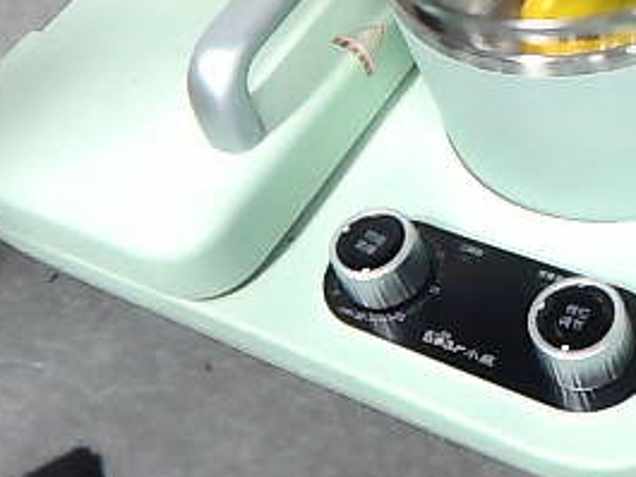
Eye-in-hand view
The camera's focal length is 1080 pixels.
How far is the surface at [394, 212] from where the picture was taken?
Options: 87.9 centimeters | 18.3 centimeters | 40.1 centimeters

40.1 centimeters

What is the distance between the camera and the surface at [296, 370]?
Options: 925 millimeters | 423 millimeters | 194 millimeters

423 millimeters

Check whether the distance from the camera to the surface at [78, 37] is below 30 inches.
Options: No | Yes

Yes

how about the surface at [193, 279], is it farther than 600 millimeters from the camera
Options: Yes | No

No

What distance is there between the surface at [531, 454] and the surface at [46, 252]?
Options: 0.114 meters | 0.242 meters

0.242 meters

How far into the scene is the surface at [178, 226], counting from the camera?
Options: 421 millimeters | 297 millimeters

421 millimeters

